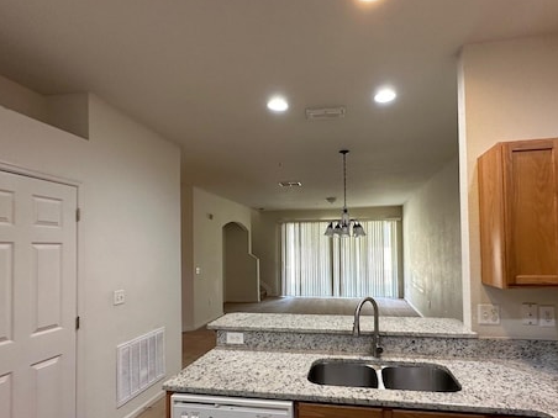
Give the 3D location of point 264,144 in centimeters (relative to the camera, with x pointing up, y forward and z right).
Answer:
(73, 381, -14)

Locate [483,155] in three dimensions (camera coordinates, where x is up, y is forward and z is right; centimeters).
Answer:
(31, 177, 122)

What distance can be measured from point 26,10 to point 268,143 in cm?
227

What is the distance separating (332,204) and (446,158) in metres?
4.10

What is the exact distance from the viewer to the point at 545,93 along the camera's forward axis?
71.6 inches

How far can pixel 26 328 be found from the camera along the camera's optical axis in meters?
2.03

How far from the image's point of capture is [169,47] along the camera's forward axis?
2.08 metres

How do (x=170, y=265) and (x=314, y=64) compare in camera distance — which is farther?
(x=170, y=265)

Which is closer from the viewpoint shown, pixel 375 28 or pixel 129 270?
pixel 375 28

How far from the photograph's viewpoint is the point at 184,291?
584 centimetres

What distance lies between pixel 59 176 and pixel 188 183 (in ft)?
11.6

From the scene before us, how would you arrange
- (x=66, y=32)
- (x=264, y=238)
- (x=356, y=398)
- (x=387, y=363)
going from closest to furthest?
1. (x=356, y=398)
2. (x=387, y=363)
3. (x=66, y=32)
4. (x=264, y=238)

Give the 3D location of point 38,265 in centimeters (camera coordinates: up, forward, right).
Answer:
(-39, 215, -156)

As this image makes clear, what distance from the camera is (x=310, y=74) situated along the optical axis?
2321 millimetres

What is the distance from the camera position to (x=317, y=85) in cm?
247

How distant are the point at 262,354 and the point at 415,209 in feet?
19.6

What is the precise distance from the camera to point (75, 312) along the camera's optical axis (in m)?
2.37

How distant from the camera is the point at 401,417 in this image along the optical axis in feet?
3.95

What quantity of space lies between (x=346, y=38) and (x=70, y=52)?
171 cm

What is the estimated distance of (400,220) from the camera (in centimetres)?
882

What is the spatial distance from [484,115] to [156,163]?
3.02m

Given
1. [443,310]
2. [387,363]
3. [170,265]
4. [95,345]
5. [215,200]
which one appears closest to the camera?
[387,363]

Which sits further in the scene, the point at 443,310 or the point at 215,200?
the point at 215,200
